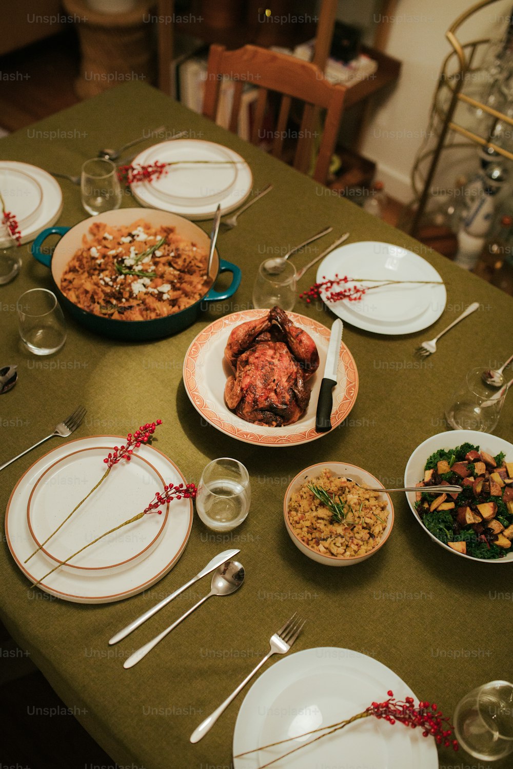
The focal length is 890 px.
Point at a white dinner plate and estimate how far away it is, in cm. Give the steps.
Pixel: (112, 517)
Edges: (5, 523), (192, 523)
Apparent size = 192 - 5 = 187 px
Physical size ≈ 26.3 cm
Depth = focal length × physical size / apparent size = 890 × 26.3 / 187 = 125.2 cm
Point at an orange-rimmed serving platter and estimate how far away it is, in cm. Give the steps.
Pixel: (218, 370)
Edges: (183, 371), (355, 398)
Apparent size = √((355 - 183)² + (398 - 371)²) = 174 px
Physical size ≈ 27.2 cm
Depth = focal length × physical size / apparent size = 890 × 27.2 / 174 = 139.1 cm
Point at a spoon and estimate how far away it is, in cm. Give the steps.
Pixel: (218, 587)
Edges: (123, 667), (241, 565)
Apparent size = √((241 - 123)² + (667 - 565)²) = 156 px
Physical size ≈ 21.7 cm
Depth = focal length × physical size / apparent size = 890 × 21.7 / 156 = 123.8 cm
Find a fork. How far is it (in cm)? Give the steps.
Pixel: (275, 648)
Edges: (192, 741), (300, 619)
Apparent size = √((300 - 192)² + (741 - 619)²) = 163 px
Physical size ≈ 21.8 cm
Depth = focal length × physical size / apparent size = 890 × 21.8 / 163 = 119.0 cm
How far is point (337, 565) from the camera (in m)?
1.238
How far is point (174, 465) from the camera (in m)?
1.325
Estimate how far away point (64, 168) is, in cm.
176.0
